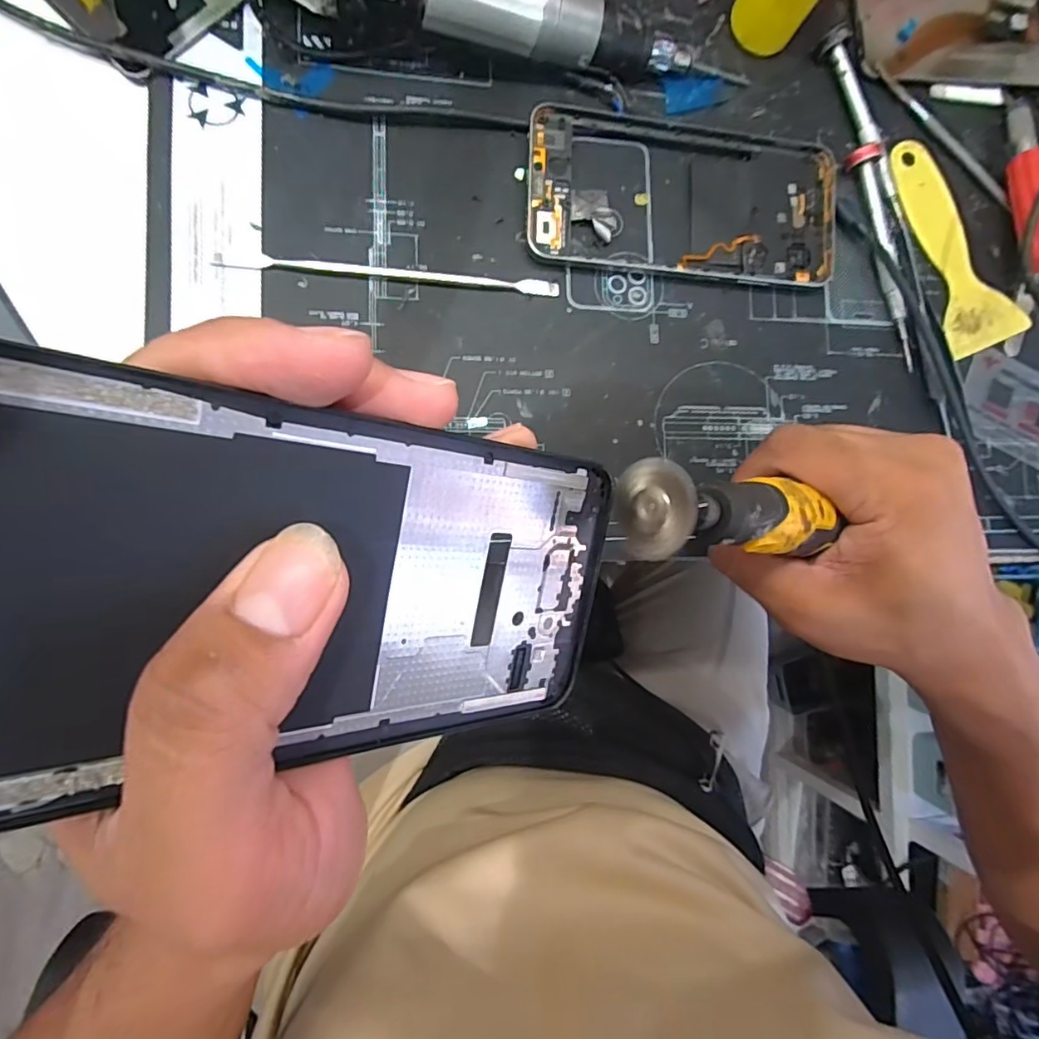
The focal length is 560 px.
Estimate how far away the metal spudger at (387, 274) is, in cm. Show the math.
Opposite edges: (212, 259), (561, 290)
Physical size ≈ 16.7 cm
Size in pixels = sqrt((561 - 212)^2 + (290 - 259)^2) = 350 px
Depth = focal length * physical size / size in pixels = 560 * 16.7 / 350 = 26.7 cm
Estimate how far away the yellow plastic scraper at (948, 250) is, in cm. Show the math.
Opposite edges: (905, 140), (993, 347)
Physical size ≈ 12.5 cm
Size in pixels = sqrt((993 - 905)^2 + (347 - 140)^2) = 225 px
Depth = focal length * physical size / size in pixels = 560 * 12.5 / 225 = 31.1 cm
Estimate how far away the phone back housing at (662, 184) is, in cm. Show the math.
Opposite edges: (525, 180), (834, 217)
Physical size ≈ 16.0 cm
Size in pixels = sqrt((834 - 525)^2 + (217 - 180)^2) = 311 px
Depth = focal length * physical size / size in pixels = 560 * 16.0 / 311 = 28.8 cm
